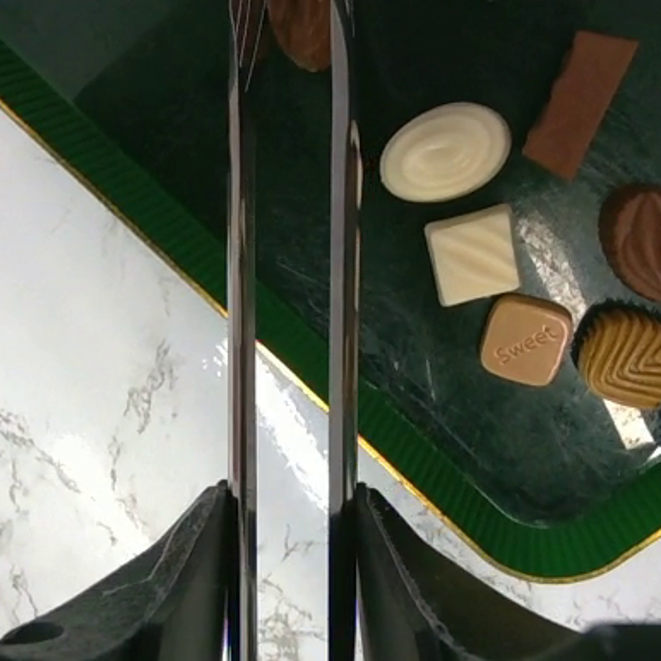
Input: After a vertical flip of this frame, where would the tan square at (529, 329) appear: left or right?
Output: right
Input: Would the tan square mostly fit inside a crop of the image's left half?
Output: no
